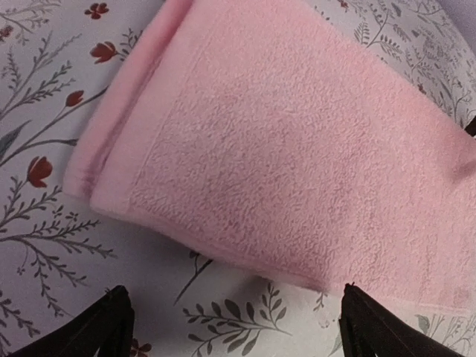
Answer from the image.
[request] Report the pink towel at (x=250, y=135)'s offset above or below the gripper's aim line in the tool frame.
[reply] up 2.0 inches
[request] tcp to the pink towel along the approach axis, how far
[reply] around 2.3 inches
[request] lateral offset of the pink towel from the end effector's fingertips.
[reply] right 0.3 inches
